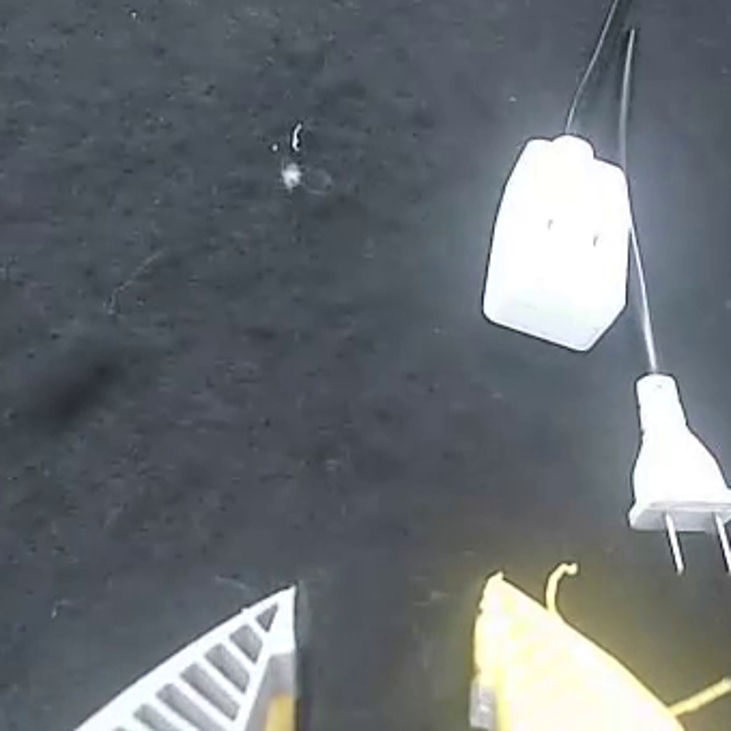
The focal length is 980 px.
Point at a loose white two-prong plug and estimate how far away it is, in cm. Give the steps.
Position in the image: (682, 469)
Edge pixels: (633, 471), (723, 475)
Span in pixels = √((723 - 633)² + (475 - 471)²) = 90 px
Actual span ≈ 2.0 cm
Distance from the camera = focal length · actual span / span in pixels = 980 · 2.0 / 90 = 21.8 cm
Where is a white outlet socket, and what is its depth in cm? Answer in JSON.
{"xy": [560, 241], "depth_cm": 23.0}
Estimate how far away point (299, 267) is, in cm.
23.5
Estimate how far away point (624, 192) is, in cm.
24.6
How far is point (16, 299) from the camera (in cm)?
21.2
